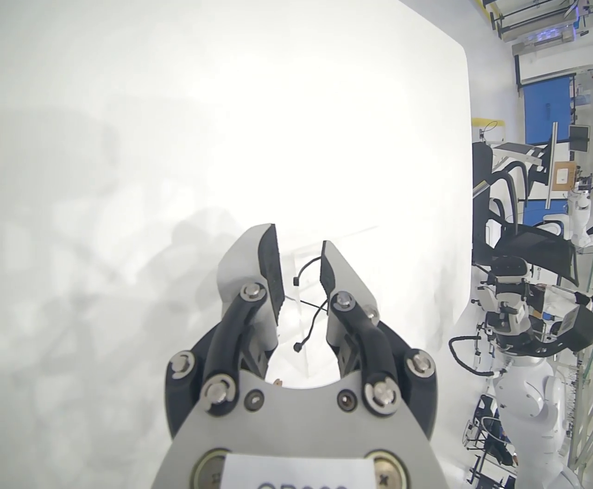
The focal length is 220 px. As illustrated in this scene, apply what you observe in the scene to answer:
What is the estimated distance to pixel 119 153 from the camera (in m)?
0.108

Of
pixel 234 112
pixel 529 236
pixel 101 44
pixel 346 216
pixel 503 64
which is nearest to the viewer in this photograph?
pixel 101 44

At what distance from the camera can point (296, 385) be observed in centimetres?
20.0

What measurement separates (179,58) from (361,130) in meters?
0.173

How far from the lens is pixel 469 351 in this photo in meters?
3.152

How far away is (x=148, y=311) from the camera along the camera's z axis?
124 millimetres

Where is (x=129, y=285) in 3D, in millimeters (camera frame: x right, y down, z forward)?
(-94, 23, 117)

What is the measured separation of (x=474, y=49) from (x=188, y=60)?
394.9 cm

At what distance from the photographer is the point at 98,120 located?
101 millimetres

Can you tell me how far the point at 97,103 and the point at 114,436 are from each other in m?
0.179

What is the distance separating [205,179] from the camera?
0.138m

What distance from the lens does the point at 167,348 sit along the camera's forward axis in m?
0.132

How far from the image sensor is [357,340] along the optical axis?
7.2cm

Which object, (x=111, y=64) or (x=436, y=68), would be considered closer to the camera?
(x=111, y=64)

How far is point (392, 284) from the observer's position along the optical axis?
11.73 inches

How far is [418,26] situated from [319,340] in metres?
0.426

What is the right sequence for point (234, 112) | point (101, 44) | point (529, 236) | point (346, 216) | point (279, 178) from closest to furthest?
point (101, 44), point (234, 112), point (279, 178), point (346, 216), point (529, 236)

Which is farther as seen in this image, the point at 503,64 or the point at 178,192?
the point at 503,64

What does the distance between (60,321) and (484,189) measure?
1.177 metres

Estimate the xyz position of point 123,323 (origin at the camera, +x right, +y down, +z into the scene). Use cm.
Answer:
(-9.8, 4.4, 11.7)

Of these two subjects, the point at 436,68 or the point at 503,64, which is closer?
the point at 436,68

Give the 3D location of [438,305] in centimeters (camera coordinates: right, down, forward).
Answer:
(25.9, 11.5, 41.2)

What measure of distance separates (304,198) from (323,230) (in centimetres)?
3.6
